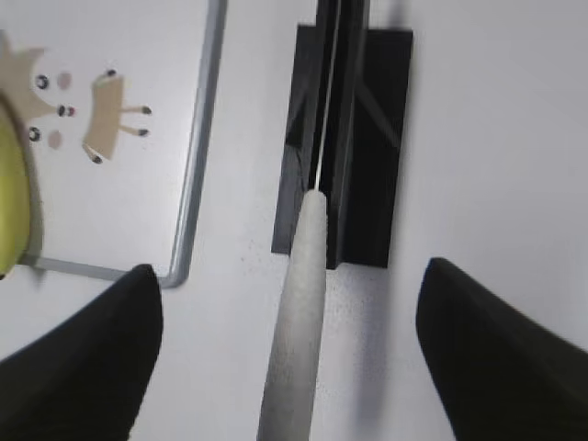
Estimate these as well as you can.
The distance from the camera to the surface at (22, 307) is 33cm.
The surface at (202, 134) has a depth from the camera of 31cm.
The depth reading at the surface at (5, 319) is 33cm.
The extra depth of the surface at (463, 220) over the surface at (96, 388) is 21cm.
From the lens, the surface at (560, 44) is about 29cm away.
